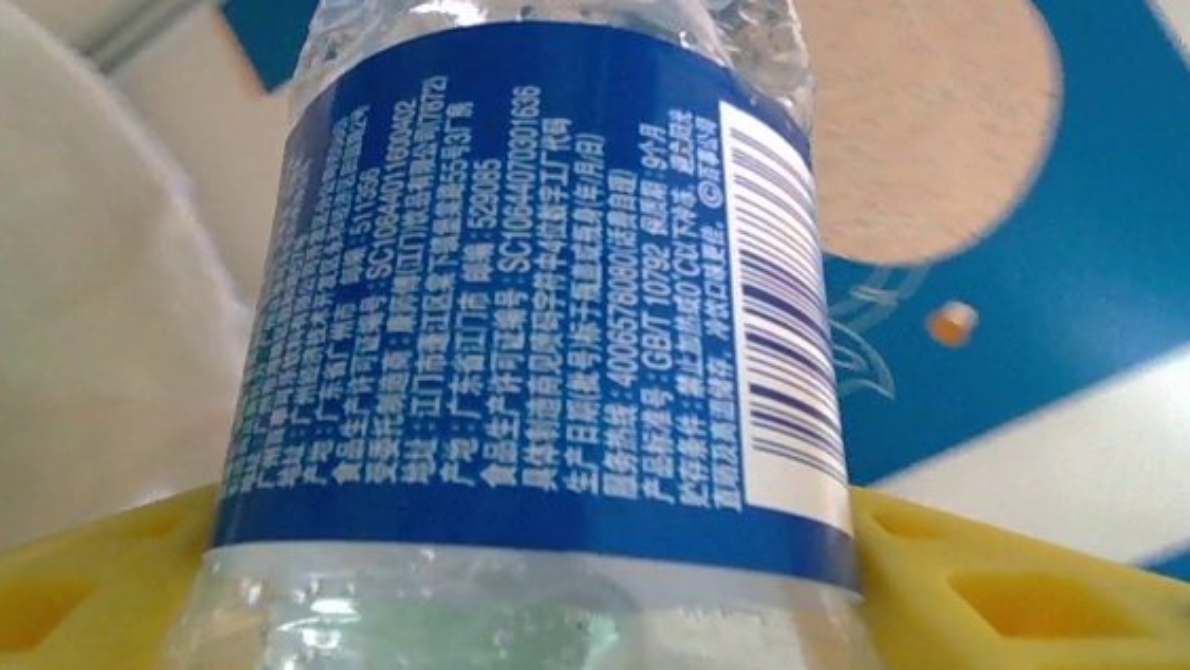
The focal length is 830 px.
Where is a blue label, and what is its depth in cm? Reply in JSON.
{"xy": [544, 324], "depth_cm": 6.2}
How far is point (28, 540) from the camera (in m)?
0.278
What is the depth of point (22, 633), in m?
0.071
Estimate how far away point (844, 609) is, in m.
0.067
